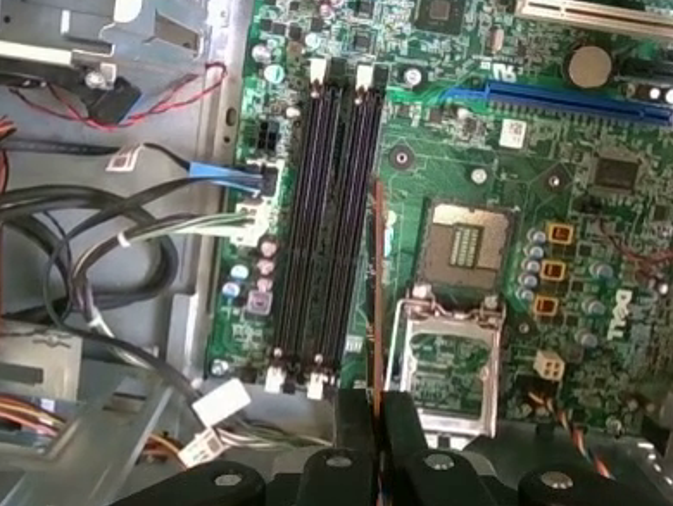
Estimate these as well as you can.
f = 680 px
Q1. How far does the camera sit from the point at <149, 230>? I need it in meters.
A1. 0.28 meters

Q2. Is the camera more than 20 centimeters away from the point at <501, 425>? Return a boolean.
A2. True

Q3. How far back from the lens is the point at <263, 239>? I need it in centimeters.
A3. 33 centimeters

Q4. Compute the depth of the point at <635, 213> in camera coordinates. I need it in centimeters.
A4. 34 centimeters

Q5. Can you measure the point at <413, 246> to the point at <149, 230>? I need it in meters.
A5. 0.13 meters

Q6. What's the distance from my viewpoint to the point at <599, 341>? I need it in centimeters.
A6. 35 centimeters

